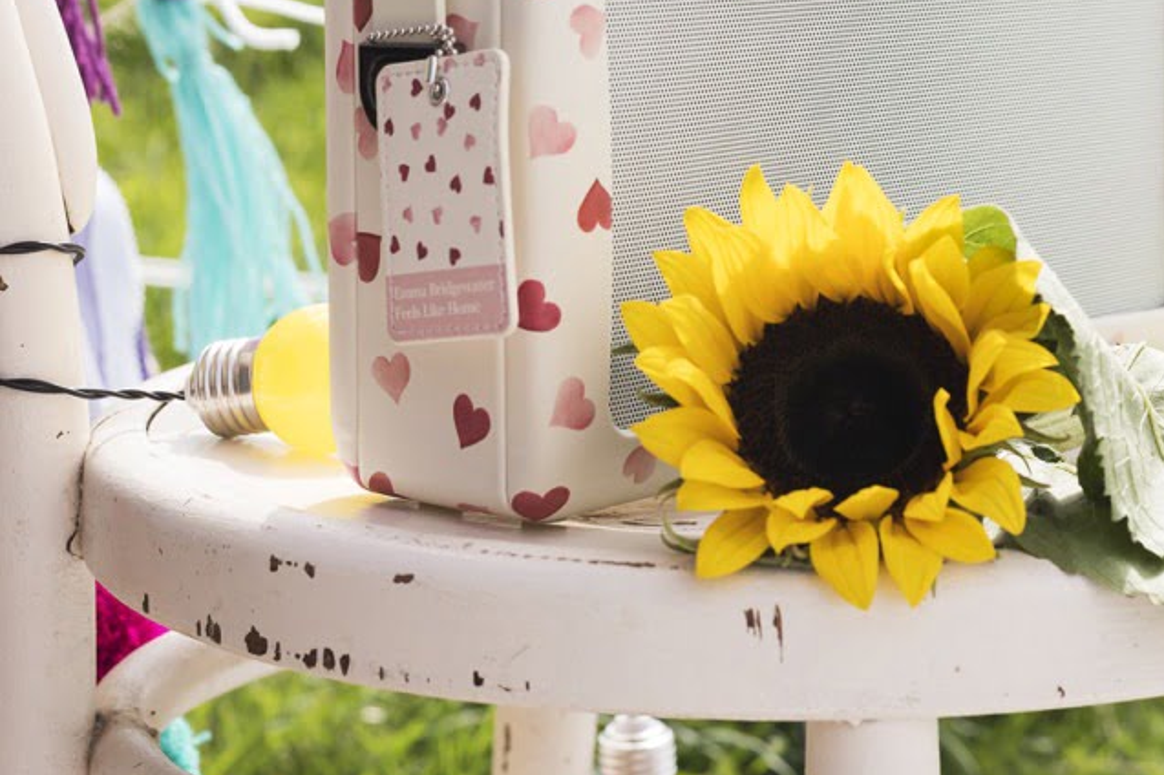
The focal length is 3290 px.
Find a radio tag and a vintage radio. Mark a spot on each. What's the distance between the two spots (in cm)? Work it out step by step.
Radio tag: at (446, 198), depth ~ 96.2 cm
Vintage radio: at (722, 68), depth ~ 101.4 cm
Difference in the image plane ~ 8.8 cm
Depth difference = 101.4 - 96.2 = 5.2 cm
Straight-line distance = sqrt(difference in the image plane**2 + depth difference**2) = sqrt(8.8**2 + 5.2**2) = 10.2 cm
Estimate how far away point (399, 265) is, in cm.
97.1
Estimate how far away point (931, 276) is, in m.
0.929
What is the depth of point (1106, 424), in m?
0.935
